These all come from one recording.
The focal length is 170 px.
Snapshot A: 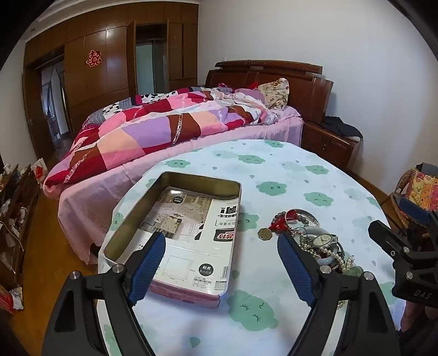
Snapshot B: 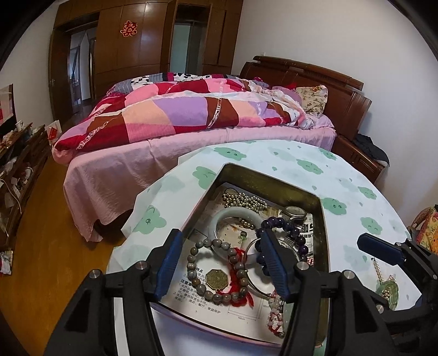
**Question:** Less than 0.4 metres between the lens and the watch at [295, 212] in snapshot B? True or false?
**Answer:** True.

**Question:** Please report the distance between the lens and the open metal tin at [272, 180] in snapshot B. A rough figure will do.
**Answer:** 0.2 metres.

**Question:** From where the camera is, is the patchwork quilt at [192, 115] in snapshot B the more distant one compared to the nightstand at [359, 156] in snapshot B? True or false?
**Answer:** False.

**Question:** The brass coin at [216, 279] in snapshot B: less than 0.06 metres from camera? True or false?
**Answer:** False.

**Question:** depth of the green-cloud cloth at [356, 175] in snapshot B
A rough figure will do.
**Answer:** 0.4 metres.

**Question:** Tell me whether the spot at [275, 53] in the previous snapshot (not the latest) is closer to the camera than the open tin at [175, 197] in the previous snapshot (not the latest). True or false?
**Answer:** False.

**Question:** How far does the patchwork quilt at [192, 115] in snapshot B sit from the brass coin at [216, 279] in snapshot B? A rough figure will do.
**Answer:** 0.7 metres.

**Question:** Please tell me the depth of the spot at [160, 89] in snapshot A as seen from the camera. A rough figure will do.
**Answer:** 3.0 metres.

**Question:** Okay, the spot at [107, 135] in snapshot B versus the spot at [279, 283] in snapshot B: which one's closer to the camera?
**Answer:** The spot at [279, 283] in snapshot B.

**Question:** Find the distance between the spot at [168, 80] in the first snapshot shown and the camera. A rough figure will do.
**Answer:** 2.6 metres.

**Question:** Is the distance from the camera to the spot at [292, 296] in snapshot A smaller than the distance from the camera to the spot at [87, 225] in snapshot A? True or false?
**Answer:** True.

